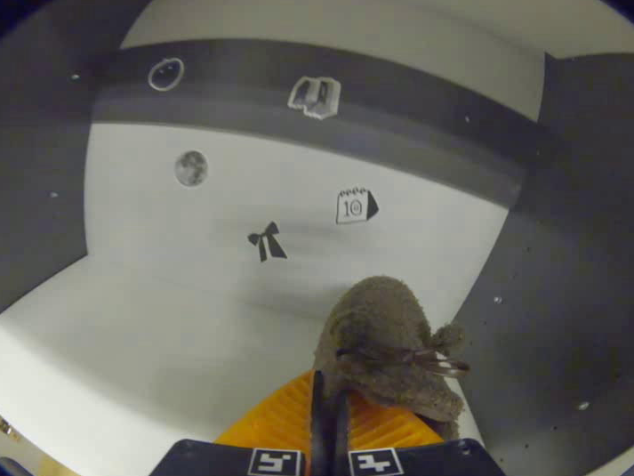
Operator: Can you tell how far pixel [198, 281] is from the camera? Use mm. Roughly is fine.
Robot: approximately 309 millimeters
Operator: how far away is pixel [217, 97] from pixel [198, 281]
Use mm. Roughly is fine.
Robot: approximately 229 millimeters
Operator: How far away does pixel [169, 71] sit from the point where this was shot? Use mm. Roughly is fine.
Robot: approximately 227 millimeters
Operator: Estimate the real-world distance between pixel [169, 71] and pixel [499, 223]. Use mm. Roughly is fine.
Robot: approximately 403 millimeters
